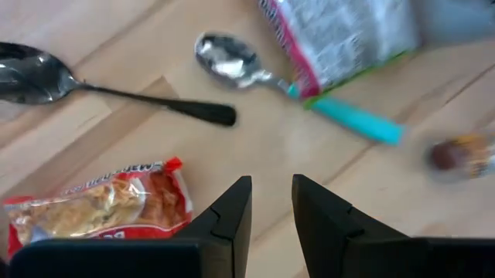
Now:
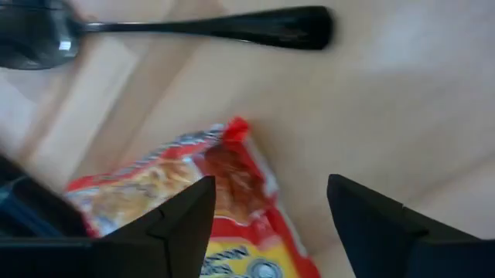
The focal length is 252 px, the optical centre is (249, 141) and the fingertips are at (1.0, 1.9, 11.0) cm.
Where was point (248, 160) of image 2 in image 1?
[178, 186]
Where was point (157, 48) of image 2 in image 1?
[128, 108]
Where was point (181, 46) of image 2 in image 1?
[145, 110]
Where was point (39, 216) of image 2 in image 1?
out of view
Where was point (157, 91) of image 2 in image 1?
[118, 134]
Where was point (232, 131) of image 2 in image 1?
[171, 165]
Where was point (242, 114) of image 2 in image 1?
[176, 158]
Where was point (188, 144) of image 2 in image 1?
[135, 171]
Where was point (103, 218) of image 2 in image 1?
[37, 230]
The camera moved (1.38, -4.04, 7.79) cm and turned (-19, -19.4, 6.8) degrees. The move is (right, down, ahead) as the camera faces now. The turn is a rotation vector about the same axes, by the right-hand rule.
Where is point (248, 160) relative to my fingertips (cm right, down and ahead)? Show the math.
Same point in image 1: (178, 186)
Lens distortion: small
Without the rotation = (178, 186) rotated by (19, 19.4, -6.8) degrees = (266, 104)
Shift in y = 104 - 160 = -56 px
Pixels from centre = 104 - 141 = -37 px
Depth = (focal length * move down - pixels from centre * move ahead) / shift = (252 * (-4.04) - (-37) * 7.79) / (-56) = (-1018.08 - (-288.23)) / (-56) = -729.85 / (-56) = 13.0 cm
Right of the camera = (x - centre x) * depth / focal length = (248 - 249) * 13.0 / 252 = -0.1 cm
Down from the camera = (y - centre y) * depth / focal length = (160 - 141) * 13.0 / 252 = 1.0 cm
Offset = (right, down, depth) - fingertips = (-0.1, 1.0, 13.0) - (1.0, 1.9, 11.0) = (-1.1, -0.9, 2.0) cm
Between the fingers? no
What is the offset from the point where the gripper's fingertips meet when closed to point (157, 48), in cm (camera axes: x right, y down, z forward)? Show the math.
Same point in image 1: (128, 108)
Lens distortion: small
Without the rotation = (128, 108) rotated by (19, 19.4, -6.8) degrees = (208, 34)
Shift in x = 208 - 157 = 51 px
Pixels from centre = 208 - 249 = -41 px
Depth = (focal length * move right - pixels from centre * move ahead) / shift = (252 * 1.38 - (-41) * 7.79) / 51 = (347.76 - (-319.39)) / 51 = 667.15 / 51 = 13.1 cm
Right of the camera = (x - centre x) * depth / focal length = (157 - 249) * 13.1 / 252 = -4.8 cm
Down from the camera = (y - centre y) * depth / focal length = (48 - 141) * 13.1 / 252 = -4.8 cm
Offset = (right, down, depth) - fingertips = (-4.8, -4.8, 13.1) - (1.0, 1.9, 11.0) = (-5.8, -6.7, 2.1) cm
Between the fingers? no
